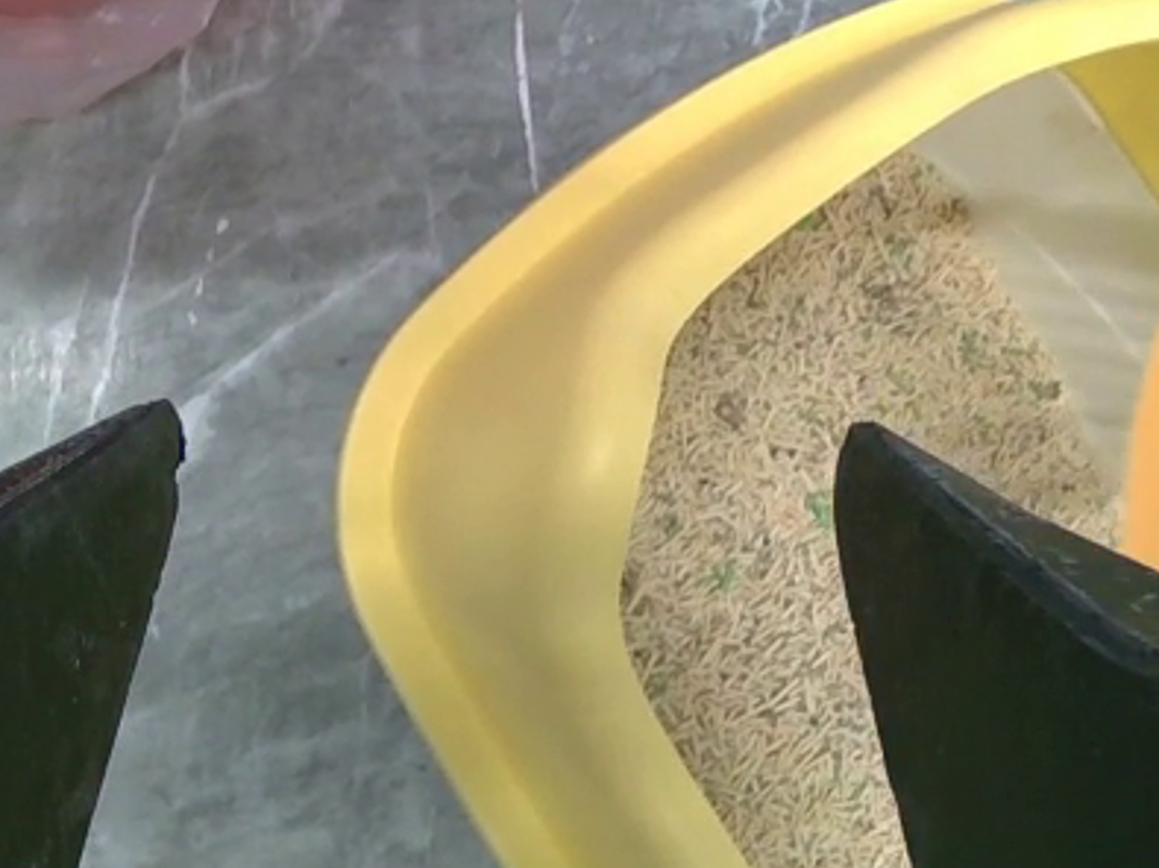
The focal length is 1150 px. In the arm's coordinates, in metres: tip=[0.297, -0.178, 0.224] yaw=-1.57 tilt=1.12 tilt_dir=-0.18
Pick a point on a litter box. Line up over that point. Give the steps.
Litter box: at (1104, 127)
Spot straight below the gripper: (343, 486)
Offset right in the picture ≈ 0.227 m
Offset up in the picture ≈ 0.115 m
Picture right, in the arm's axes = (cos(yaw), sin(yaw)) = (cos(-1.57), sin(-1.57)) = (0.001, -1.000)
Picture up, in the arm's axes = (-sin(yaw), cos(yaw)) = (1.000, 0.001)
Move = offset right × picture right + offset up × picture up = 0.227 × (0.001, -1.000) + 0.115 × (1.000, 0.001) = (0.115, -0.227) m
Goal = tip + move = (0.297, -0.178) + (0.115, -0.227) = (0.412, -0.405) m
Distance to move = √(0.115² + (-0.227)²) = 0.254 m
Already lined up (within 0.02 m)? 0.254 ≥ 0.02, so no
